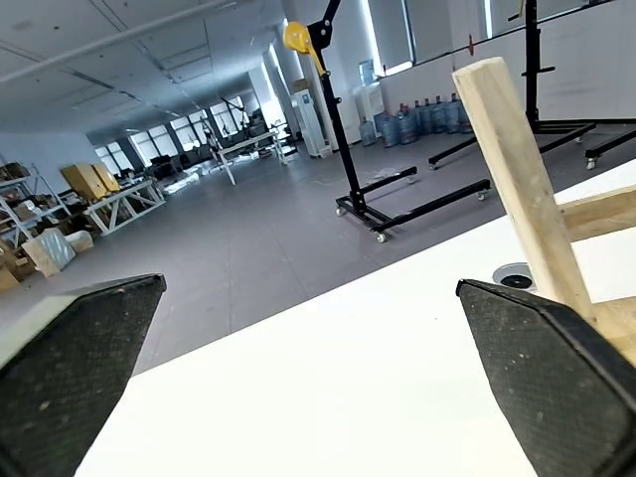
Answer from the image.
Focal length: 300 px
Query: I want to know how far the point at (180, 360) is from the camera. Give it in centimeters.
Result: 42.7 centimeters
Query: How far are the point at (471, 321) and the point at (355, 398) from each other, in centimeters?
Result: 22.7 centimeters
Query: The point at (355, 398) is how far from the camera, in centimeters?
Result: 28.4 centimeters
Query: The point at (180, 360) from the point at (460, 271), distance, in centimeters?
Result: 40.3 centimeters
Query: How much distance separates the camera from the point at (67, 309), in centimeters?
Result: 6.0 centimeters
